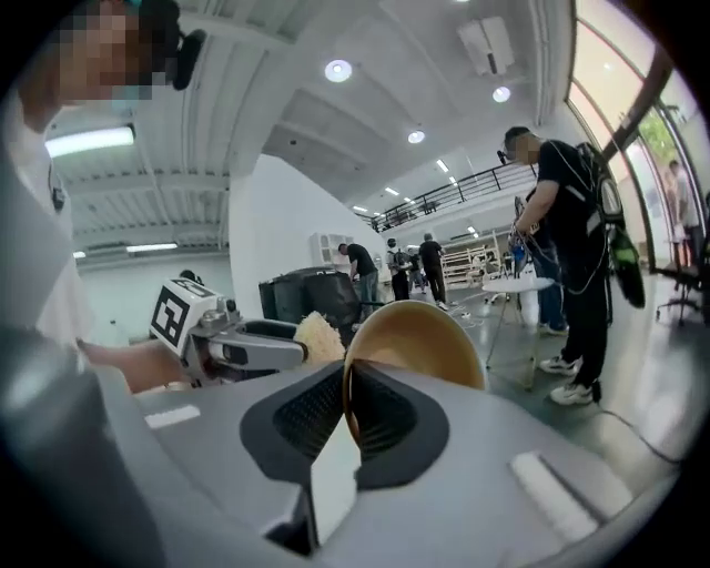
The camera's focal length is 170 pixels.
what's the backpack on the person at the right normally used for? it's for carrying things on your back.
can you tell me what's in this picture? a fisheye view from a gripper pinching a tan bowl next to a second gripper with a fuzzy pale yellow sponge-like thing, in a big white indoor space with several people around.
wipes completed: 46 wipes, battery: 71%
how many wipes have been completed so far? 46 wipes
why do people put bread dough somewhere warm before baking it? the warmth helps the yeast work so the dough rises.
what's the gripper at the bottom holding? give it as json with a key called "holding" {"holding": "yellowish-tan bowl"}
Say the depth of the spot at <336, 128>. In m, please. 4.44
